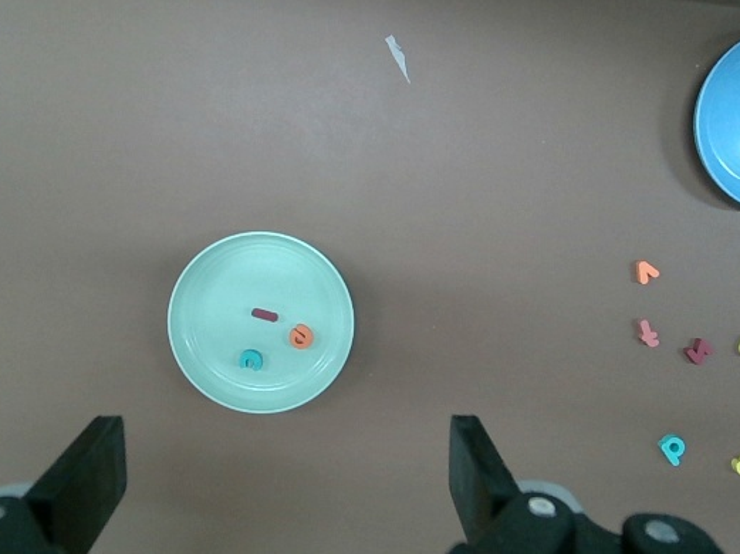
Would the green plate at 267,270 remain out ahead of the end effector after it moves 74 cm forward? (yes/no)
No
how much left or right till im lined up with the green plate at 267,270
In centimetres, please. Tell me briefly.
About 5.1 cm to the left.
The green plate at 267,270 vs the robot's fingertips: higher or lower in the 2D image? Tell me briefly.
The green plate at 267,270 is higher in the 2D image.
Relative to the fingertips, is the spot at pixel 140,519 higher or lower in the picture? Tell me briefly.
In the picture, the spot at pixel 140,519 appears lower than the fingertips.
